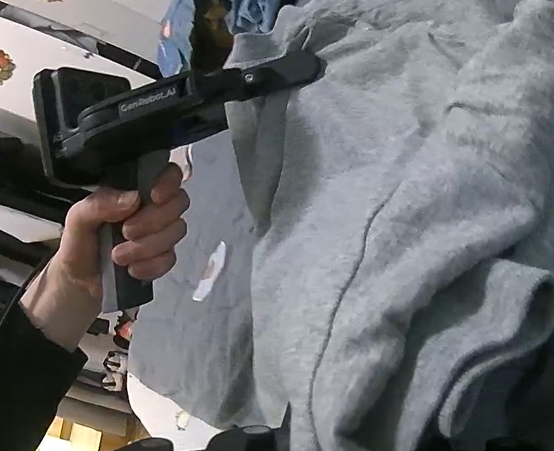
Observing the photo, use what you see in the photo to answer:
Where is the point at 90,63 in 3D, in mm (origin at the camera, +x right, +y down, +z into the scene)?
(-782, -690, 1781)

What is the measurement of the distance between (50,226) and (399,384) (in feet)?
6.236

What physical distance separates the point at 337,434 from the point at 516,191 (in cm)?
6.5

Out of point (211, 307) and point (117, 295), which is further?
point (211, 307)

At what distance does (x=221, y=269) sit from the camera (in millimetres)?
475

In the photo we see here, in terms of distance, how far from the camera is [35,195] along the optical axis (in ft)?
5.891

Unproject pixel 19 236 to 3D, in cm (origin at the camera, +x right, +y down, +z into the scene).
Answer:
(-104.8, 1.1, 171.8)

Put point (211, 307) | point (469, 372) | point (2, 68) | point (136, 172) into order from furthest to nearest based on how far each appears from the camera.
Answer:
point (2, 68)
point (211, 307)
point (136, 172)
point (469, 372)

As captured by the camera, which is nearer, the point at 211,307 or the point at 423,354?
the point at 423,354

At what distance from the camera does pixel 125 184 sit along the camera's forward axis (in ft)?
0.984

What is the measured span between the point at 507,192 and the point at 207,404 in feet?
1.160

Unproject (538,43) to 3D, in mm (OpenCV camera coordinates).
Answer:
(68, -52, 107)

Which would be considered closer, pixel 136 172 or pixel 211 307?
pixel 136 172

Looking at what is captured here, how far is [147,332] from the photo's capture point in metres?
0.681

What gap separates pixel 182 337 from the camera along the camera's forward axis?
0.521 m

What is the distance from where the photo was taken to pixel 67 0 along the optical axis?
1836mm

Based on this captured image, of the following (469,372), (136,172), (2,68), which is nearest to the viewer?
(469,372)

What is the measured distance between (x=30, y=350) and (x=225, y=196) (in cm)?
30.2

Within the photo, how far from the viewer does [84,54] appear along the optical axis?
5.765 ft

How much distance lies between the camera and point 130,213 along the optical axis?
29.8cm

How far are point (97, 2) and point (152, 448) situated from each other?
90.96 inches

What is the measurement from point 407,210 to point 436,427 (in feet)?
0.151

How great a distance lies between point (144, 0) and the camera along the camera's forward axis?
207.4cm
